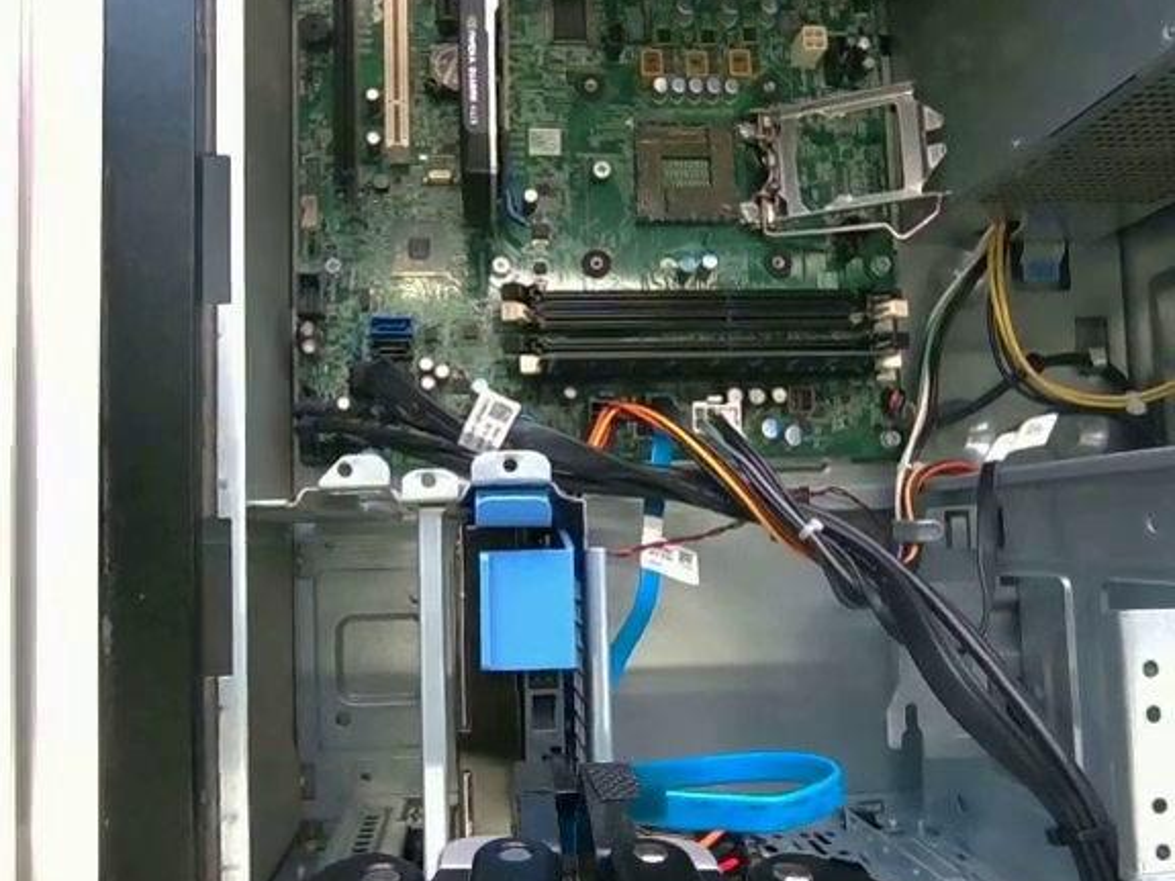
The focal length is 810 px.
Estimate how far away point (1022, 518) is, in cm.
26.0
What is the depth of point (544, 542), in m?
0.19
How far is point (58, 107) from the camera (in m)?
0.34
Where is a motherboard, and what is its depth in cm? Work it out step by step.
Position in the image: (644, 211)
Edges: (297, 224), (889, 224)
Size in the image = 889 - 297 = 592 px
Physical size ≈ 23.6 cm
Depth = focal length * physical size / size in the image = 810 * 23.6 / 592 = 32.3 cm
